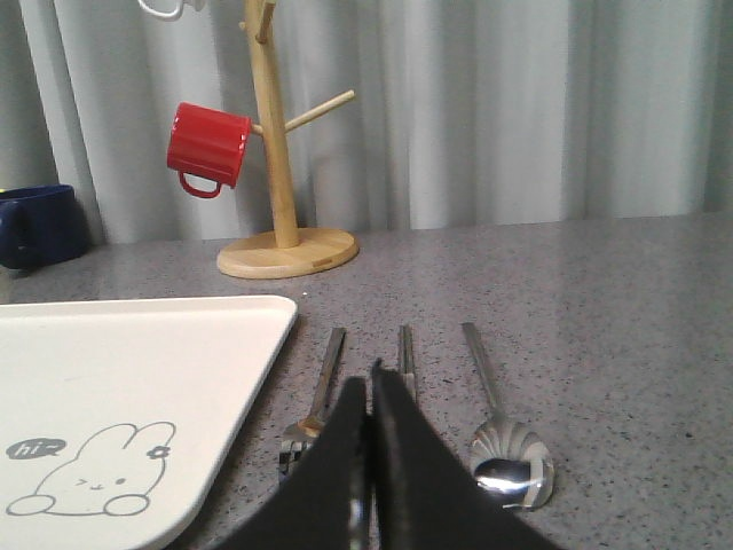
The fork seen at (299, 435): left or right of the hand?
Left
how much up/down does the arm need to go, in the tool frame, to face the spoon seen at (512, 466) straight on
Round it. Write numbers in words.
Down: ten centimetres
Determine if the end effector, advanced 9 centimetres along its pointing direction, would still be short of the fork seen at (299, 435).
Yes
How far are the tips of the gripper jaws from the white plate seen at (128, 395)? Round it. Write numbers in words.
Twenty-eight centimetres
Ignoring left-right and up-down, how far ahead of the fingers along the gripper's axis is the spoon seen at (512, 466)? Round it. Write numbers in words.
Eleven centimetres
How far up or down in the gripper frame must the TCP shift to be aligned with the fork seen at (299, 435)? Round it. Write numbers in words.
Down: ten centimetres
By how much, and which way, is the spoon seen at (512, 466) off to the side of the gripper? Round it. Write numbers in words.
Right: six centimetres
